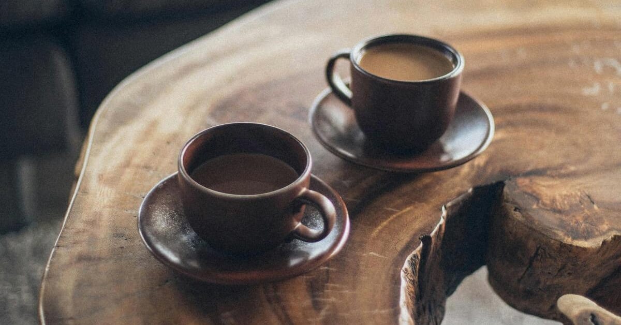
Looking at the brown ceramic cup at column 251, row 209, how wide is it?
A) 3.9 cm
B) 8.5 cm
B) 8.5 cm

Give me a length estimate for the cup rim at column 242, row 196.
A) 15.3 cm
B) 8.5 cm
B) 8.5 cm

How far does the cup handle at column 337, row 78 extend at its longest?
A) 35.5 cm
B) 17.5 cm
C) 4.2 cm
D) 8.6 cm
C) 4.2 cm

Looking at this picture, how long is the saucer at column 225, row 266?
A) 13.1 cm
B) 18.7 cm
A) 13.1 cm

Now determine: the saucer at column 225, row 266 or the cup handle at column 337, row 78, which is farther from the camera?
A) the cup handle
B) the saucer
A) the cup handle

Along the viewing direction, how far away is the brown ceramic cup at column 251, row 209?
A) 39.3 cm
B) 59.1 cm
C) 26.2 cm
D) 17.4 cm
B) 59.1 cm

